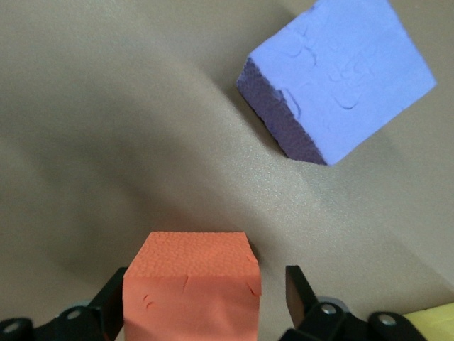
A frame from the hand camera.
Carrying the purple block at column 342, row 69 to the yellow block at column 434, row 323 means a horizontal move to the right in the frame.
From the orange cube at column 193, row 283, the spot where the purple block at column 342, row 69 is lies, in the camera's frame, 0.061 metres to the right, 0.088 metres up and 0.001 metres forward.
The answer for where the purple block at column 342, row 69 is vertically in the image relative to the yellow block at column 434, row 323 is up.
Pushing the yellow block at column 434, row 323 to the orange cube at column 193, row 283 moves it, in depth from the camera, closer
